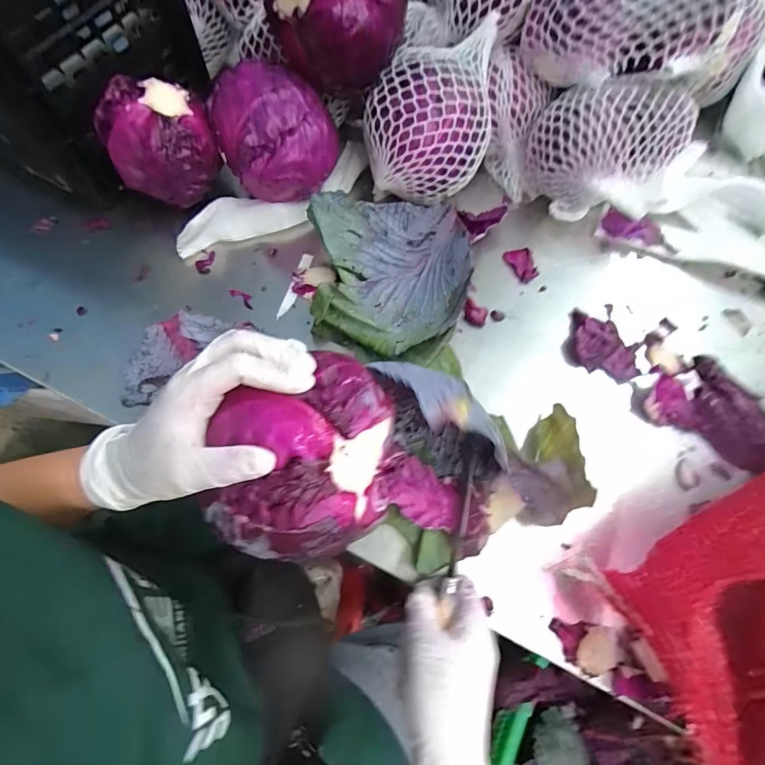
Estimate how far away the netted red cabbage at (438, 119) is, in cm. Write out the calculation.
Opposite edges: (496, 12), (374, 191)
True size: about 23.5 cm
Size in pixels = sqrt((496 - 374)^2 + (191 - 12)^2) = 217 px
Focal length: about 410 px
Depth = focal length * true size / size in pixels = 410 * 23.5 / 217 = 44.4 cm
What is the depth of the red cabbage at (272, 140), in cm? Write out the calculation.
Opposite edges: (267, 61), (268, 202)
True size: about 15.3 cm
Size in pixels = sqrt((268 - 267)^2 + (202 - 61)^2) = 141 px
Depth = focal length * true size / size in pixels = 410 * 15.3 / 141 = 44.5 cm
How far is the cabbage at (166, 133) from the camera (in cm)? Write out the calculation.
Opposite edges: (157, 79), (158, 200)
True size: about 13.2 cm
Size in pixels = sqrt((158 - 157)^2 + (200 - 79)^2) = 121 px
Depth = focal length * true size / size in pixels = 410 * 13.2 / 121 = 44.7 cm
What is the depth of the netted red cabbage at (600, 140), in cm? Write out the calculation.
Opposite edges: (523, 145), (691, 145)
True size: about 19.2 cm
Size in pixels = 691 - 523 = 168 px
Depth = focal length * true size / size in pixels = 410 * 19.2 / 168 = 46.9 cm
